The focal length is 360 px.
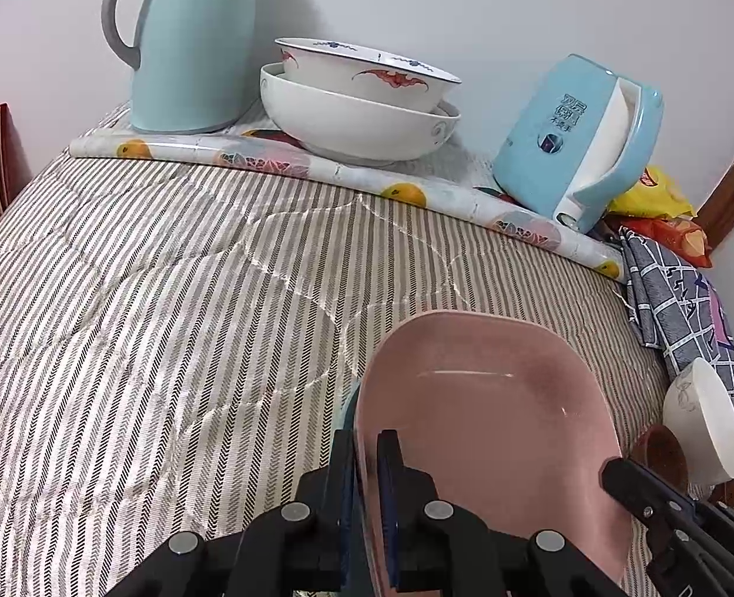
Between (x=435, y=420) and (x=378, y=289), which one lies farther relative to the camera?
(x=378, y=289)

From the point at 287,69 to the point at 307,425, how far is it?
0.29 metres

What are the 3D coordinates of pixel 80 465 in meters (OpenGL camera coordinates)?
(-0.138, -0.074, -0.118)

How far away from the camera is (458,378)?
155 millimetres

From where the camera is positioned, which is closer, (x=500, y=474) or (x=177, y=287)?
(x=500, y=474)

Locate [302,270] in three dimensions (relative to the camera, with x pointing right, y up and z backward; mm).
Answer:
(-41, 18, -231)

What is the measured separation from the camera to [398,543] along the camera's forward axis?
0.210 feet

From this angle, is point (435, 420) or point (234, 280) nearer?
point (435, 420)

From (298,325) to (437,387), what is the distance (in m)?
0.09

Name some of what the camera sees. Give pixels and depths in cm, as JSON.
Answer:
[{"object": "pink plate", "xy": [492, 410], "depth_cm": 15.2}]

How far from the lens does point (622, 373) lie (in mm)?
264

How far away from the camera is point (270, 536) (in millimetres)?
61

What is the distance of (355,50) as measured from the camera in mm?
352

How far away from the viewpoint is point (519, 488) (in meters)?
0.13

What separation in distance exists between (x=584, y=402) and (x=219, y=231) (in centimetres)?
24.9

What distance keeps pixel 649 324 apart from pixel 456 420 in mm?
304

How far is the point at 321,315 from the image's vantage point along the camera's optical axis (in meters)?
0.21

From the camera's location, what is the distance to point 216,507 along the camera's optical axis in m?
0.13
